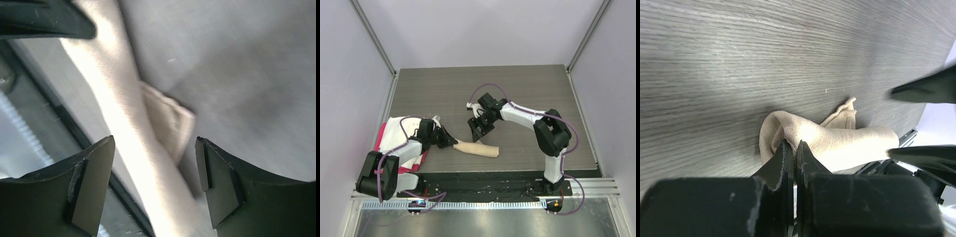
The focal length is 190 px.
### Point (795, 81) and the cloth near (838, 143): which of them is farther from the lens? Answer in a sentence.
In this photo, of point (795, 81) and the cloth near (838, 143), the more distant one is the cloth near (838, 143).

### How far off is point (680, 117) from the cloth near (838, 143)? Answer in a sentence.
Going straight from the cloth near (838, 143) to point (680, 117) covers 13.9 cm.

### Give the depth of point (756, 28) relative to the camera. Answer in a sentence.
The distance from the camera to point (756, 28) is 11.6 cm.

